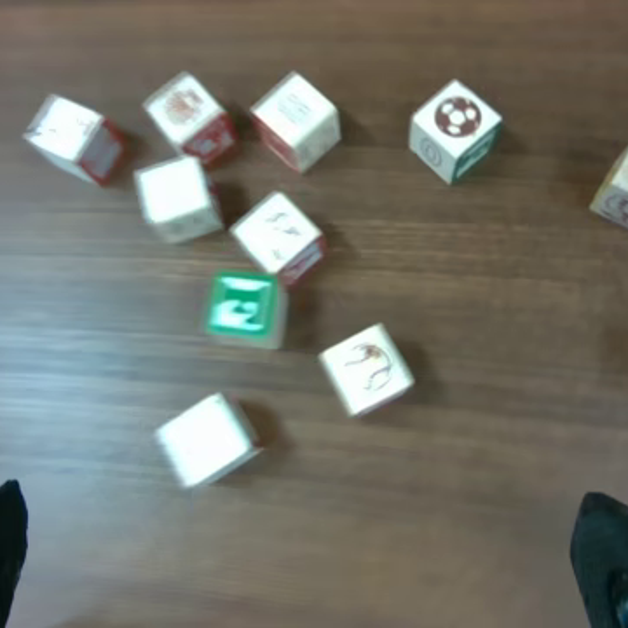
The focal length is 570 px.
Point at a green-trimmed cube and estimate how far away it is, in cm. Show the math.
Position in the image: (245, 321)
Endpoints: (242, 344), (252, 272)
Span in pixels = √((252 - 242)² + (344 - 272)²) = 73 px
Physical span ≈ 3.4 cm
Distance = focal length × physical span / span in pixels = 570 × 3.4 / 73 = 26.5 cm
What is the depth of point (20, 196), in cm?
32.6
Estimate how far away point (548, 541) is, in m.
0.25
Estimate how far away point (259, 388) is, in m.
0.28
